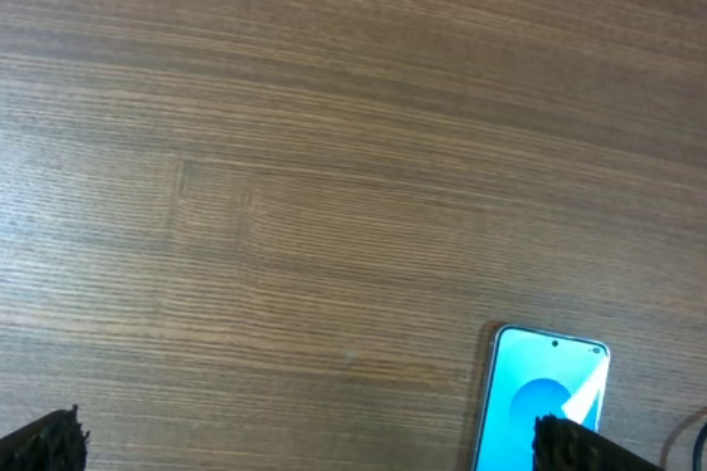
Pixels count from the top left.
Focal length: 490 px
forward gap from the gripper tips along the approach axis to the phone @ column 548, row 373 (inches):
5.9
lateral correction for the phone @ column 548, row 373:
right
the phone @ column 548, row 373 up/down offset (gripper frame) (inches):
down: 4.0
